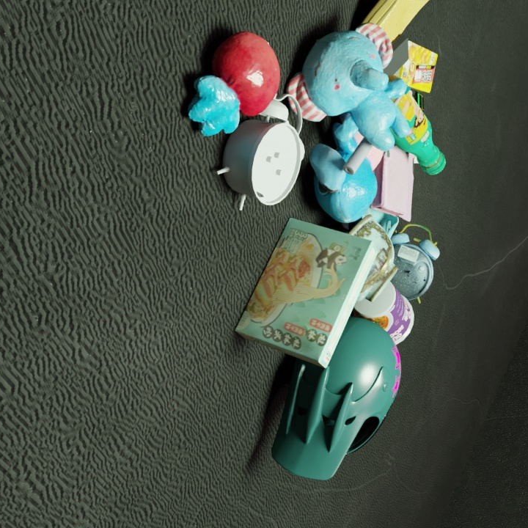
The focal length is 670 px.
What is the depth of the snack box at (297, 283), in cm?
98.3
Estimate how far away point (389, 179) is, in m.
1.198
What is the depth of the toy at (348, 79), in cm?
93.9
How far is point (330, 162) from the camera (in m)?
1.024
